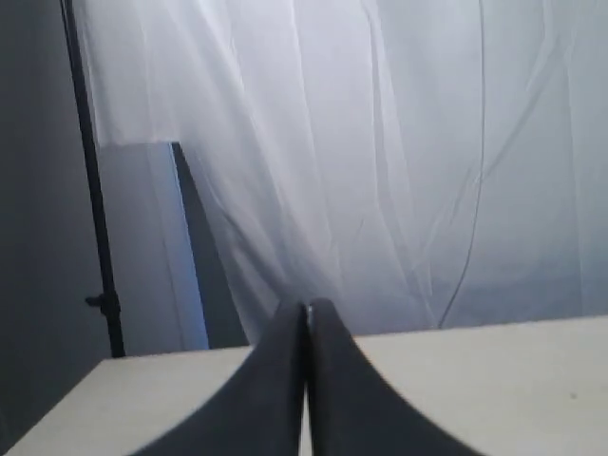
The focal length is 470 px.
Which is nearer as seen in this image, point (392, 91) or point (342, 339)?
point (342, 339)

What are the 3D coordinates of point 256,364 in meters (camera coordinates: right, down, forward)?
(-0.008, 0.028, 0.084)

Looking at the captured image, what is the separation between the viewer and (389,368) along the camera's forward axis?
0.619 m

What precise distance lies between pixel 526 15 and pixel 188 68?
0.559m

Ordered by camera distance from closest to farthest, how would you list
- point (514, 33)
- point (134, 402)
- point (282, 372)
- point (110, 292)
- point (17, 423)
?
1. point (282, 372)
2. point (134, 402)
3. point (514, 33)
4. point (110, 292)
5. point (17, 423)

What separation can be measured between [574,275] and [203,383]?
0.624m

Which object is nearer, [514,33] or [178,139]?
[514,33]

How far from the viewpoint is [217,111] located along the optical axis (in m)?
0.846

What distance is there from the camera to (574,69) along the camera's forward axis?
725 mm

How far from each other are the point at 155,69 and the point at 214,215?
28.9 cm

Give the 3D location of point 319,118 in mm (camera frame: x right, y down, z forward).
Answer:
(29, -152, 805)

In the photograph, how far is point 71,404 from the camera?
25.10 inches

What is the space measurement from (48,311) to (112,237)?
0.687 feet

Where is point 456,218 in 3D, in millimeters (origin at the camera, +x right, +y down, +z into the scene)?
(263, 21, 804)

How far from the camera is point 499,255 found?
807 millimetres

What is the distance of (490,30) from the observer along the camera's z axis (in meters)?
0.732

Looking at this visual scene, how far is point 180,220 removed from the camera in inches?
37.93

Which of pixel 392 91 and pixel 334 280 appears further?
pixel 334 280

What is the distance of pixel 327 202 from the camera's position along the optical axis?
2.756ft

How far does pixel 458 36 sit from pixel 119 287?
2.683ft

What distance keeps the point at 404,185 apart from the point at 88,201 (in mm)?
598

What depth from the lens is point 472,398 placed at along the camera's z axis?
53.1 centimetres

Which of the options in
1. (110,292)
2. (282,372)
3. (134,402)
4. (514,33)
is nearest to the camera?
(282,372)
